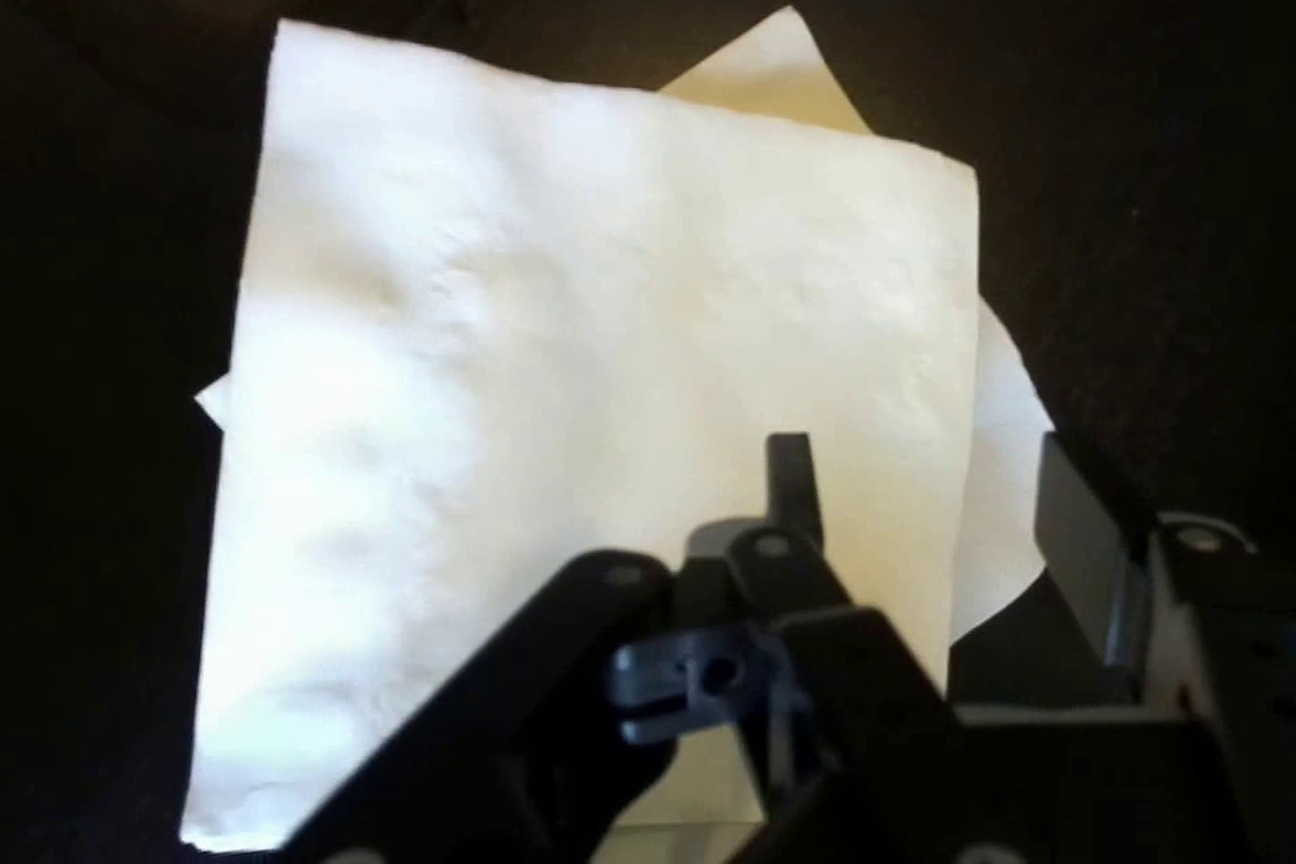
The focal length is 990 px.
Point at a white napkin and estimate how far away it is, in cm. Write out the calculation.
Location: (527, 338)
Endpoints: (227, 434), (959, 509)
Size in pixels = √((959 - 227)² + (509 - 434)²) = 736 px
True size ≈ 15.9 cm
Depth = focal length · true size / size in pixels = 990 · 15.9 / 736 = 21.4 cm
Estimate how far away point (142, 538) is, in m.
0.202
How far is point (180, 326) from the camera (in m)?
0.206
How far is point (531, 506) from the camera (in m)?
0.205
